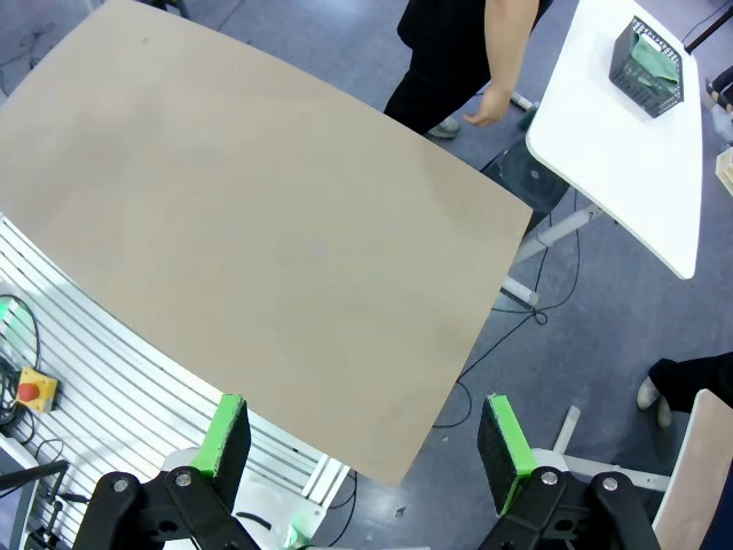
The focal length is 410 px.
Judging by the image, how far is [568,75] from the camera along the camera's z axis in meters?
0.930

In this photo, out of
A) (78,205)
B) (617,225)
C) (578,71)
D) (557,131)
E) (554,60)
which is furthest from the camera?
(554,60)

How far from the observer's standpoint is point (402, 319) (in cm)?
69.9

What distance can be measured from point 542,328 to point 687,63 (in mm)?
1342

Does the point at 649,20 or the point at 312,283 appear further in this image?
the point at 649,20

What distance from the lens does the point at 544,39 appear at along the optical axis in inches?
85.54

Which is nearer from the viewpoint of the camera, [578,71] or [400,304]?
[400,304]

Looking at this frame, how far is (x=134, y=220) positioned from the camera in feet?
2.141

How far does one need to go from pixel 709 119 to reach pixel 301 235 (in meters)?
3.769

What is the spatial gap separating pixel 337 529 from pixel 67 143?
153.3 cm

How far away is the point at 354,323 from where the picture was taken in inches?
26.87

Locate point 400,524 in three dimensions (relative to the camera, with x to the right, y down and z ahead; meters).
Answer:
(0.128, 0.947, 1.446)

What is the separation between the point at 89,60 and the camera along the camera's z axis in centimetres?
70.6

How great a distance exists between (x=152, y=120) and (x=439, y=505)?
1.610 m

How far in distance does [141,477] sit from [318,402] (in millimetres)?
423

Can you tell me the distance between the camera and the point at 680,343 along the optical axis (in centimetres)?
186.3

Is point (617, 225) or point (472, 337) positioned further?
point (617, 225)

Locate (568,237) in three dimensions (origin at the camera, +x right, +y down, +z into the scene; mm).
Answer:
(972, -225, 1840)

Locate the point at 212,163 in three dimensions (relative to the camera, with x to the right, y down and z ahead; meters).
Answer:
(-0.284, -0.221, 0.701)

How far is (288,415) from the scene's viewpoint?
0.630 meters

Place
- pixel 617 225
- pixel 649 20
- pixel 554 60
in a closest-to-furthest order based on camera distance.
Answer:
pixel 649 20
pixel 617 225
pixel 554 60

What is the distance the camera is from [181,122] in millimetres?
709

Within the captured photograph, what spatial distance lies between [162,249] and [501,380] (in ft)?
4.624
